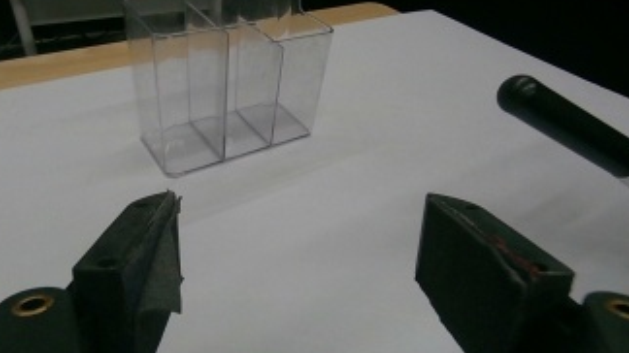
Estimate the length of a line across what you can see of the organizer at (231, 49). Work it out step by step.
True size ≈ 13.1 cm
Edges: (136, 88), (324, 63)
Size in pixels = √((324 - 136)² + (88 - 63)²) = 190 px
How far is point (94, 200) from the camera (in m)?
0.271
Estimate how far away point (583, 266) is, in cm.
26.8
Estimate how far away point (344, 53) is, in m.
0.469
